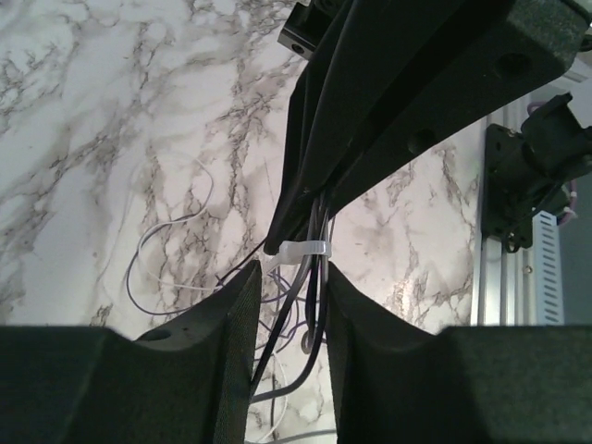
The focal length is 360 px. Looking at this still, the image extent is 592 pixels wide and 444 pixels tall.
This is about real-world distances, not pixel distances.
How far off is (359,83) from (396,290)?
1.164 ft

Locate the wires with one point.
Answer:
(315,305)

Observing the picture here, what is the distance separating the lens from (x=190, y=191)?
42.5 cm

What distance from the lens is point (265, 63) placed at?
53.0 cm

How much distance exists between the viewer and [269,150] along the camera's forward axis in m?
0.47

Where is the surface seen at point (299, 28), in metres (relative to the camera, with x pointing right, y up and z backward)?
(0.002, 0.083, -0.153)

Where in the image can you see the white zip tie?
[301,251]

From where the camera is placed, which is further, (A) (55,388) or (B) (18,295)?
(B) (18,295)

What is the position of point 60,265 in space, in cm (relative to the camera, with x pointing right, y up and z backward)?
(-23.8, -4.2, -36.4)

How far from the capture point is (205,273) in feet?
1.28

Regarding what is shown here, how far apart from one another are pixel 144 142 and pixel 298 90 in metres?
0.33

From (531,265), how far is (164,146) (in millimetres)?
498

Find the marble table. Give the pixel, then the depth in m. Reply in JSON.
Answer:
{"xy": [111, 111], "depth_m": 0.448}

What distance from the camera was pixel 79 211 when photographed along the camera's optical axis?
1.279 feet

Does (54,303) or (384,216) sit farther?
(384,216)

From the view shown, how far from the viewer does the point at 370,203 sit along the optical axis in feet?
1.53

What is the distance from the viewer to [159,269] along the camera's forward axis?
0.38 m

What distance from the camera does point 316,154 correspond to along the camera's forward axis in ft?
0.41

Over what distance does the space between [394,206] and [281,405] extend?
27.2cm
